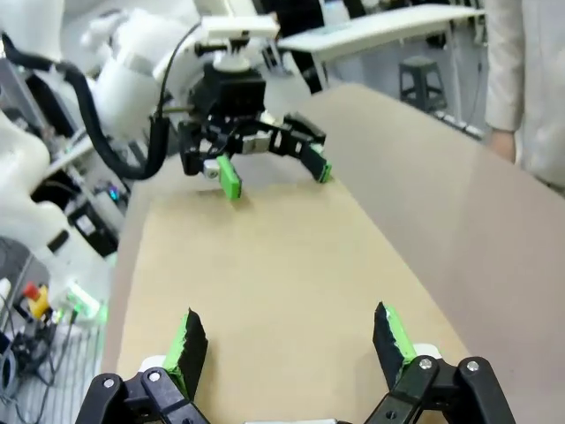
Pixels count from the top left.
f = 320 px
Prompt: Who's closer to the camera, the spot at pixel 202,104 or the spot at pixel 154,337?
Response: spot at pixel 154,337

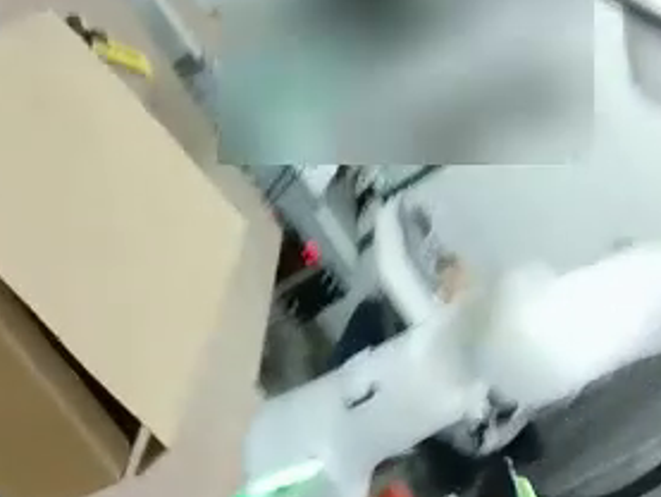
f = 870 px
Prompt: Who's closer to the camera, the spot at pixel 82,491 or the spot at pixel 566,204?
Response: spot at pixel 82,491

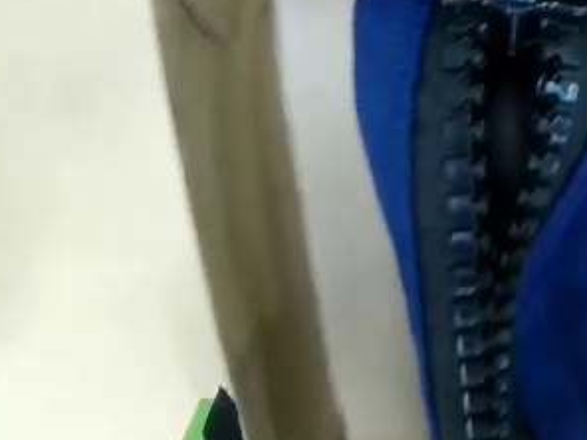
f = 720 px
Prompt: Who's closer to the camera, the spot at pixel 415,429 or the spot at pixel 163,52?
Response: spot at pixel 163,52

